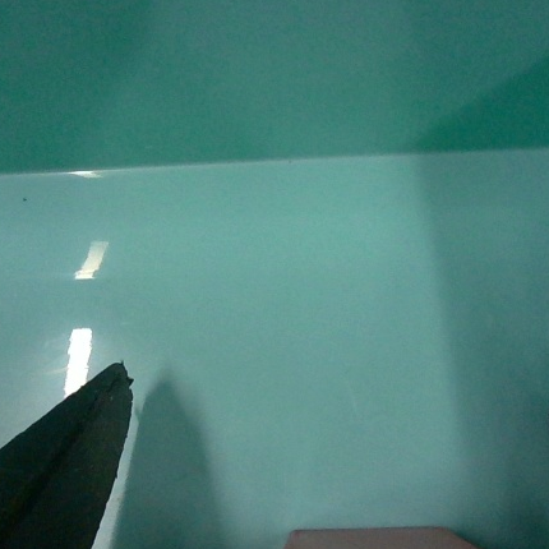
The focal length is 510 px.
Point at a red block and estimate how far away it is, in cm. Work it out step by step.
Position in the image: (377, 544)
Opposite edges: (285, 545), (473, 545)
Size in the image = 473 - 285 = 188 px
Real size ≈ 3.4 cm
Depth = focal length × real size / size in the image = 510 × 3.4 / 188 = 9.2 cm
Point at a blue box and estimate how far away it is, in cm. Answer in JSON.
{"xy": [287, 67], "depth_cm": 9.8}
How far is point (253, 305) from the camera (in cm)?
11.3
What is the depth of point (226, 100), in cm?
10.5
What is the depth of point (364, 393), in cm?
10.6
